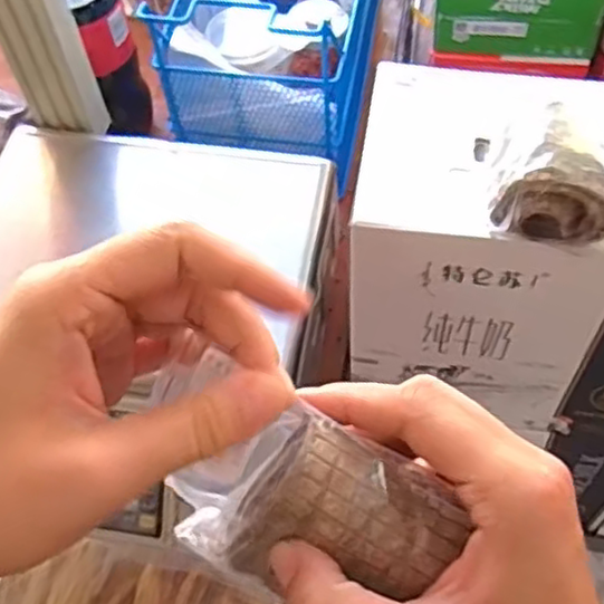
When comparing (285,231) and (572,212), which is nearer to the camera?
(572,212)

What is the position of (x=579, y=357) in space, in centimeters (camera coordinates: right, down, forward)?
(17.2, 3.4, 47.0)

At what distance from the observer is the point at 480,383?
0.515 m

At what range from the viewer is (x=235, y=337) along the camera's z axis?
0.256 meters

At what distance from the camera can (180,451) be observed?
0.233 m

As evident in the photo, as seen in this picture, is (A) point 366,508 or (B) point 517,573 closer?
(B) point 517,573

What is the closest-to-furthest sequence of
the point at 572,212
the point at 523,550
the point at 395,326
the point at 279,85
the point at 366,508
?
1. the point at 523,550
2. the point at 366,508
3. the point at 572,212
4. the point at 395,326
5. the point at 279,85

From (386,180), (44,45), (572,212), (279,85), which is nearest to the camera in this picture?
(572,212)

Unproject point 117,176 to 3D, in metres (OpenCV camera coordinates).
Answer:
(-0.205, -0.141, 0.857)

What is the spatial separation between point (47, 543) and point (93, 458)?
26 mm

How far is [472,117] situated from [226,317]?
0.248 m

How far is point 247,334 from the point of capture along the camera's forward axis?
0.255 m

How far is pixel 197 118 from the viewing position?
0.882 meters

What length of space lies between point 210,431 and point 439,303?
0.239 m

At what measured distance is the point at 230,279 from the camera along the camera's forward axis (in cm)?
24.4

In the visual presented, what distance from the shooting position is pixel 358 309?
467 mm

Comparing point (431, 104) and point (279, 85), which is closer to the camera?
point (431, 104)

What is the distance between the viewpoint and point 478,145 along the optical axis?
0.426m

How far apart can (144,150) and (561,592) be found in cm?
73.2

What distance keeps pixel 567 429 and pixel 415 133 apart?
256mm

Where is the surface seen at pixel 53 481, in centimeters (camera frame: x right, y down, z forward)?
(-6.8, 4.9, 21.8)

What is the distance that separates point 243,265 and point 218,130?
67.6 centimetres

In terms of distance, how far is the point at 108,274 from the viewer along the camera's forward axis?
0.774 feet
